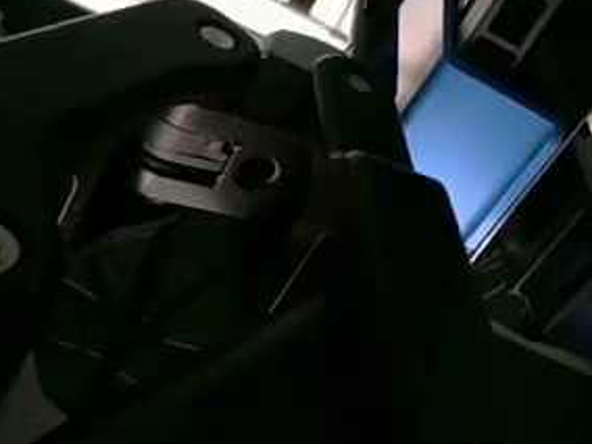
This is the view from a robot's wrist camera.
| the spot at x=192, y=153 compared to the spot at x=484, y=215, nearer | The spot at x=192, y=153. |
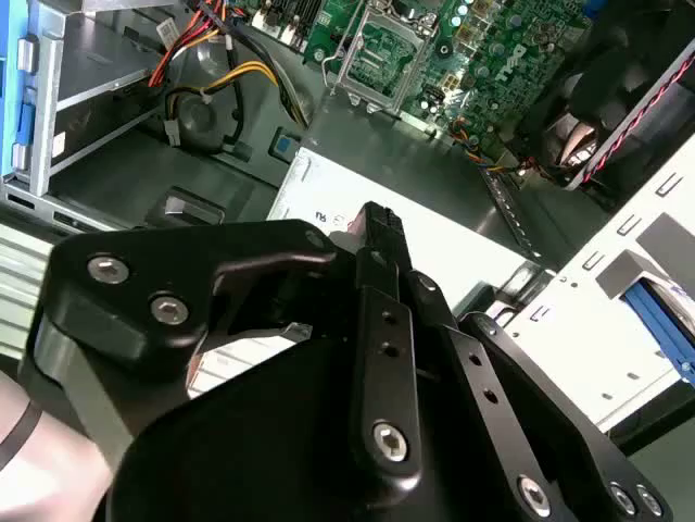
| the spot at x=681, y=158 compared to the spot at x=74, y=369, nearer | The spot at x=74, y=369. |
